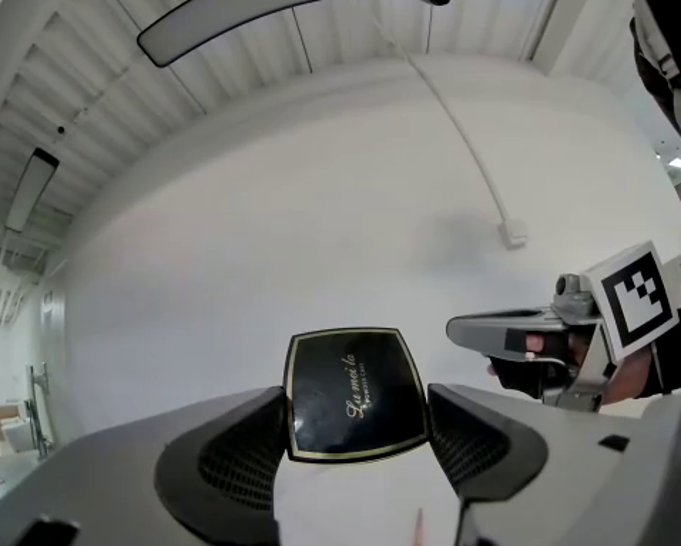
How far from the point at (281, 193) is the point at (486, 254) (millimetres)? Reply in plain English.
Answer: The distance is about 794 mm.
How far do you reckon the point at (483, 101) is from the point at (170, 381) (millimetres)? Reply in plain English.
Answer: It's about 1951 mm.
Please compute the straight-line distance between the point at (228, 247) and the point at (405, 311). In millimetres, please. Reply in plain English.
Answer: approx 710 mm
